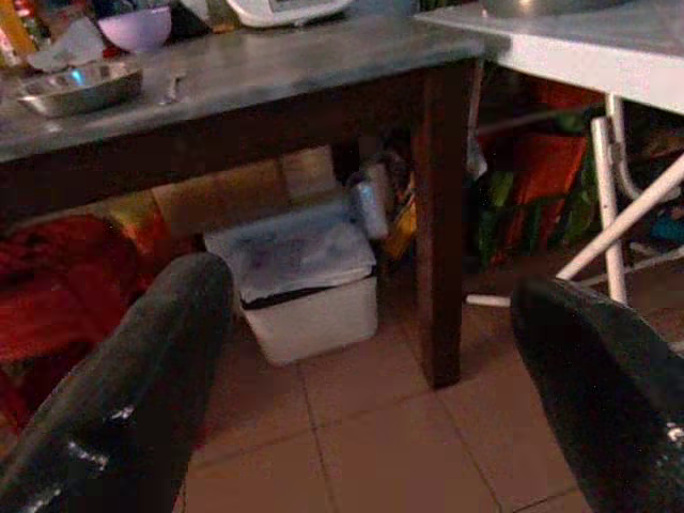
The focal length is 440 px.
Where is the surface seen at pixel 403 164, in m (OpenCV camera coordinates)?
(0.139, -0.223, 1.053)

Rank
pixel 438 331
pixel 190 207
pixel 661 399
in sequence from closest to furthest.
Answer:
pixel 661 399
pixel 438 331
pixel 190 207

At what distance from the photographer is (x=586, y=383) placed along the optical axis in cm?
7.5

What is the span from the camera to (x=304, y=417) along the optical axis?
965 millimetres

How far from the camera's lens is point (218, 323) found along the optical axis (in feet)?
0.29

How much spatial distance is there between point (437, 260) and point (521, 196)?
47.5cm

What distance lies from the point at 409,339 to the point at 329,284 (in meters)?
0.28

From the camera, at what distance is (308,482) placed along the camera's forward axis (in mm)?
854

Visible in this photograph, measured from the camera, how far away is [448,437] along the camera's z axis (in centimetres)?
88.3

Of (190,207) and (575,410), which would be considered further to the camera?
(190,207)

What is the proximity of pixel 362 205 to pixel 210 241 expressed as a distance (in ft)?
1.28

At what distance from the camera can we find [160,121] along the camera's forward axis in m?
0.48

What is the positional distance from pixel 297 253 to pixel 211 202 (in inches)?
9.89

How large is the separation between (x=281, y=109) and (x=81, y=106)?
8.93 inches

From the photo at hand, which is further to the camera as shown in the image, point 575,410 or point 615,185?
point 615,185

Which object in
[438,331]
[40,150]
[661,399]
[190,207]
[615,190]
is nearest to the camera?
[661,399]

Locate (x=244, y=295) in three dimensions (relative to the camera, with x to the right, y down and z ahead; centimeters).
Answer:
(-21.9, 8.4, 94.0)

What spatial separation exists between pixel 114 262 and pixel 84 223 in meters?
0.12

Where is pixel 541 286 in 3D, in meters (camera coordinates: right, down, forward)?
(0.042, 0.007, 0.094)

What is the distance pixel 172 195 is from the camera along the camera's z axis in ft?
3.34

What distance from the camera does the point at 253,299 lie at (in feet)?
3.10

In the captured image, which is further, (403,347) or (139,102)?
(403,347)

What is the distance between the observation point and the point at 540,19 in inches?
23.50
